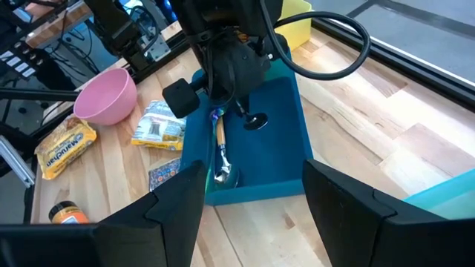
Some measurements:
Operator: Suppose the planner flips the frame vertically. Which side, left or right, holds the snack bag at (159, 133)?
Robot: left
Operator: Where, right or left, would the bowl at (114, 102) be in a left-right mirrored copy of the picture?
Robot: right
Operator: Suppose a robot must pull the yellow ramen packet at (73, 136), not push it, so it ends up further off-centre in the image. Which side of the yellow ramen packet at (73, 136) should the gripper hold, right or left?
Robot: left
